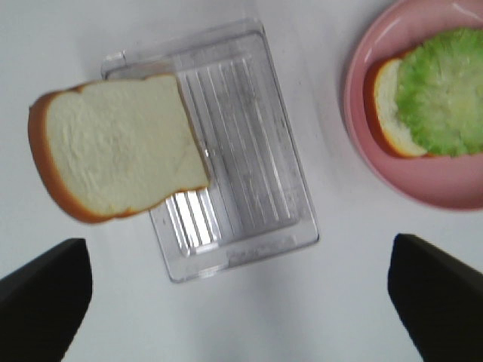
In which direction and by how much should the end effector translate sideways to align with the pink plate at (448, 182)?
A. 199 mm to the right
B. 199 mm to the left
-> A
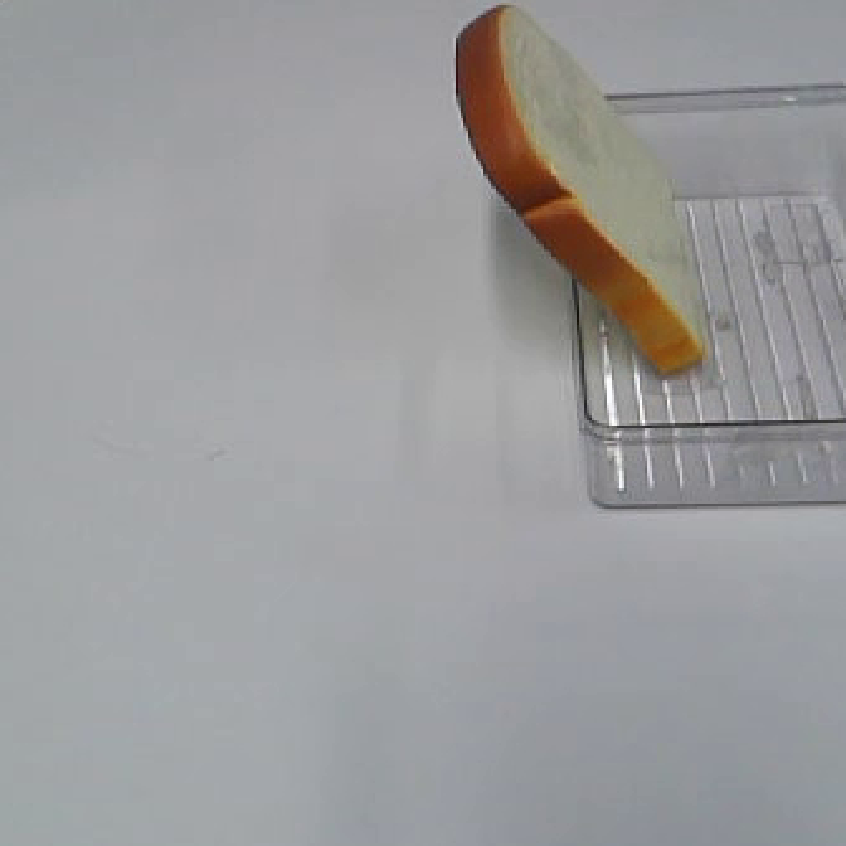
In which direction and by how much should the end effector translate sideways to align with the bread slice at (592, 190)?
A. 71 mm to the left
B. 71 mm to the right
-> B
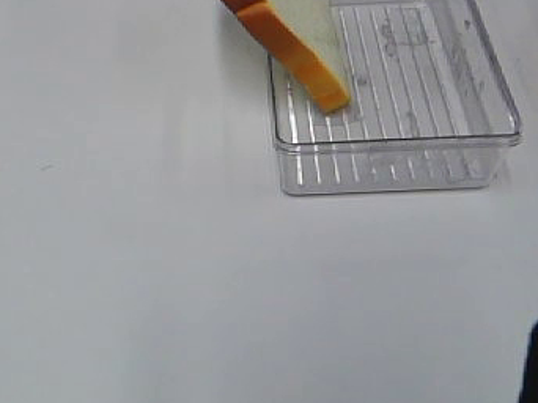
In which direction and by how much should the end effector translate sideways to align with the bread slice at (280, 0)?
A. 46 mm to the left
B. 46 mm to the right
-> B
